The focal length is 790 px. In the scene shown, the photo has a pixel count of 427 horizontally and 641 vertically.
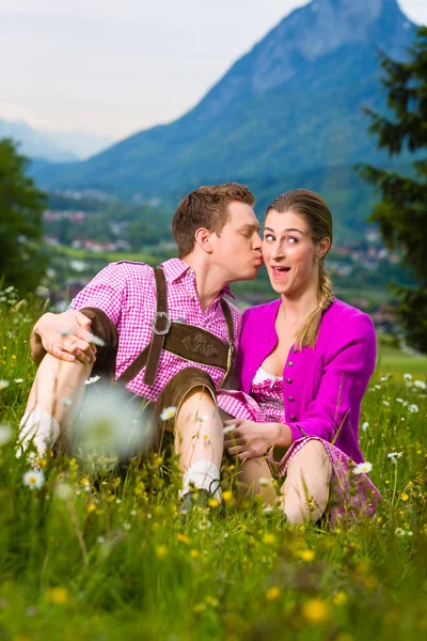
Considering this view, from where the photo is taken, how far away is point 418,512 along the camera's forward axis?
3.31 meters

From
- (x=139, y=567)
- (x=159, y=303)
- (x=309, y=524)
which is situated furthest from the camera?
(x=159, y=303)

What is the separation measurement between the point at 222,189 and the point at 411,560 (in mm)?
2635

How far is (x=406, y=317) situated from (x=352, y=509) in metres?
19.6

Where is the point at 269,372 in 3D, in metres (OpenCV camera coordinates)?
(0.33, 0.31, 4.66)

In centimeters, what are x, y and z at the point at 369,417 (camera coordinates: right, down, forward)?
(117, 72, 590)

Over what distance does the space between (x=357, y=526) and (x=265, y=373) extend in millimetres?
1542

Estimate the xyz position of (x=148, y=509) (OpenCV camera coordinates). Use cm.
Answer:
(-23, 68, 287)

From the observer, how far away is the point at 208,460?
11.6ft

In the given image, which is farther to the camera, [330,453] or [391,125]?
[391,125]

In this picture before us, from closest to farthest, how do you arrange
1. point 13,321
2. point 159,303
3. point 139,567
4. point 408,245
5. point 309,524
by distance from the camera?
1. point 139,567
2. point 309,524
3. point 159,303
4. point 13,321
5. point 408,245

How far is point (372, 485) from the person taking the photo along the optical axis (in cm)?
395

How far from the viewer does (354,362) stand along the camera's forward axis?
4281mm

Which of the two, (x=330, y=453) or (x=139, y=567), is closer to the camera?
(x=139, y=567)

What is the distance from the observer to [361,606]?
1.88 m

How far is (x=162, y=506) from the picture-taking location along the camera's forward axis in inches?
126

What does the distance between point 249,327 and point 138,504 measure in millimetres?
2027

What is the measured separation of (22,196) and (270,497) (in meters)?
53.2

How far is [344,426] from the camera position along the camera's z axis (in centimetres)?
426

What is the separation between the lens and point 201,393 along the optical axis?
12.4 ft

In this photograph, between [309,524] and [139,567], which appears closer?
[139,567]

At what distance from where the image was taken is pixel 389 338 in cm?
2198

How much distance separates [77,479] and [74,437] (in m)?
0.56
